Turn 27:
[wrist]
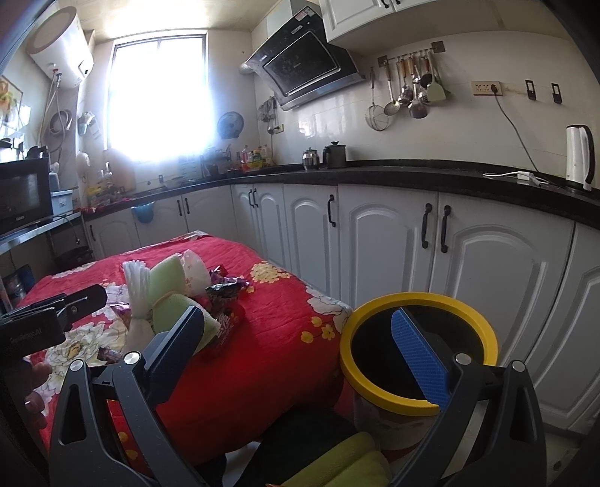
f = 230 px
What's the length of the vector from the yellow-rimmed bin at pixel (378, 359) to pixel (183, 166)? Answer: About 90.4 inches.
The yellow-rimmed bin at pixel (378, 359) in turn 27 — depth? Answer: About 17.6 inches.
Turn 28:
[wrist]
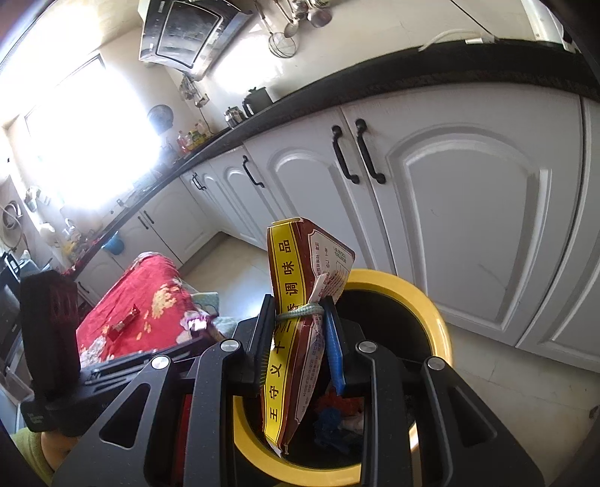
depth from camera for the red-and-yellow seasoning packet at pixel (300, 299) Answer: Maybe 4.4 inches.
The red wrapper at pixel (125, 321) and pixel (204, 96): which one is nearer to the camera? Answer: Pretty sure it's the red wrapper at pixel (125, 321).
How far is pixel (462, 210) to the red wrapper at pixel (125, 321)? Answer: 26.6 inches or so.
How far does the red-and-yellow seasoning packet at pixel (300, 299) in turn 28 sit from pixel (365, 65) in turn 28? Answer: They're about 12.3 inches apart.
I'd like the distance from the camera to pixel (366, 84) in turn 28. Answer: That's 10.4 inches.
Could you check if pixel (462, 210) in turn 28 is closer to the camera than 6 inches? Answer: no
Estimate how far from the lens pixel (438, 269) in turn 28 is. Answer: Estimated at 17.5 inches.
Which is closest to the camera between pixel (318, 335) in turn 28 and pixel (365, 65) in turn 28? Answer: Pixel (318, 335) in turn 28 is the nearer one.
